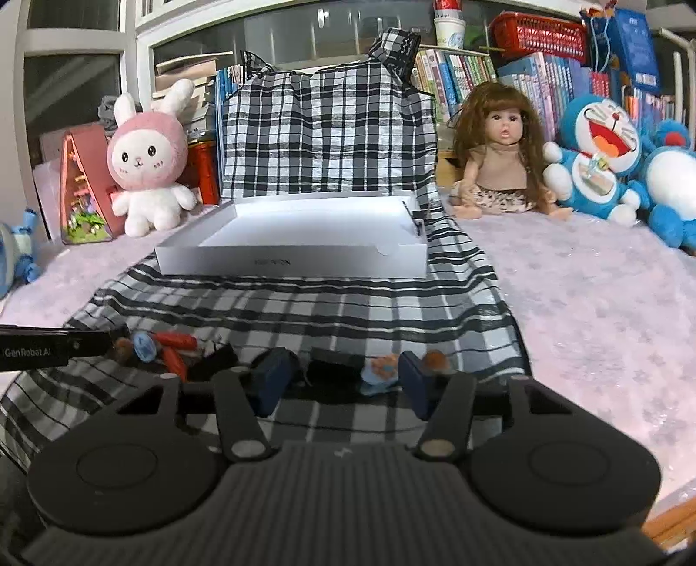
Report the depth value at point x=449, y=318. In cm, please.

About 24.7 centimetres from the camera.

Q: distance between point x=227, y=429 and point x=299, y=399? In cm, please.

Around 12.7 centimetres, point to point.

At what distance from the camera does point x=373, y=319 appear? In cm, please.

Approximately 25.2 centimetres.

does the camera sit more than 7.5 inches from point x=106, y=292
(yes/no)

yes

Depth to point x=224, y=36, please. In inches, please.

Around 29.1 inches.

